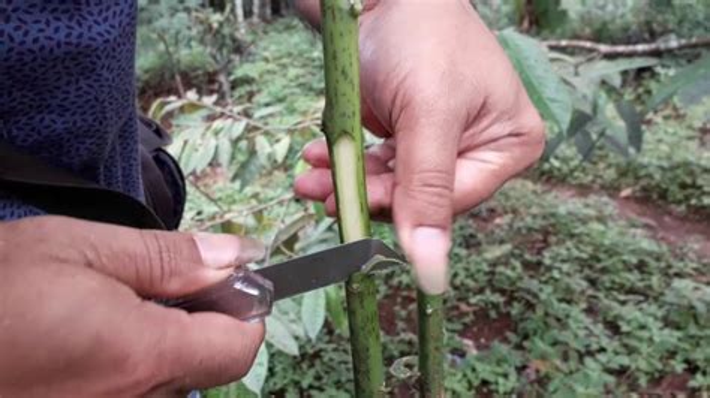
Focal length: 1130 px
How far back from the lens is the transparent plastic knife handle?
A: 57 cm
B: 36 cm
B

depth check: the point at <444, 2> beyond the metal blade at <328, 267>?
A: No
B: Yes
B

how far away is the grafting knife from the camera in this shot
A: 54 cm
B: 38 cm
B

